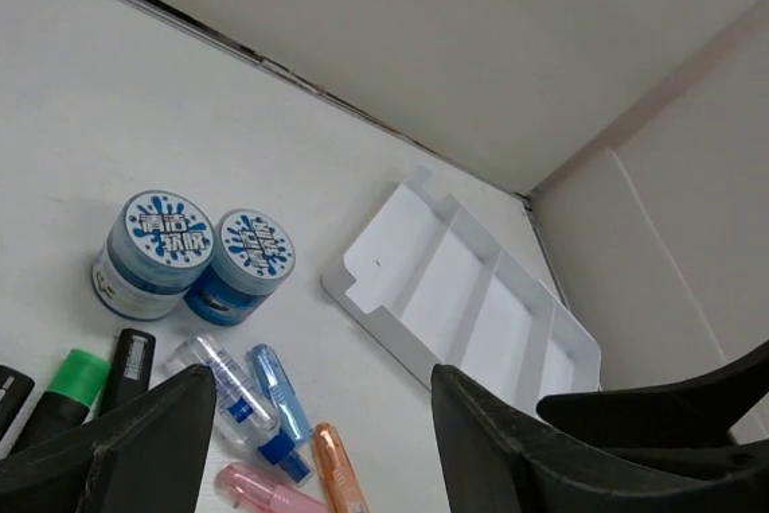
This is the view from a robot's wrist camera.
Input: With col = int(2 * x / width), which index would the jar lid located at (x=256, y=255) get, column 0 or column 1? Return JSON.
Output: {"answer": "column 0"}
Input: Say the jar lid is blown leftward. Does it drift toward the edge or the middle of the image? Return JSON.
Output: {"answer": "the edge"}
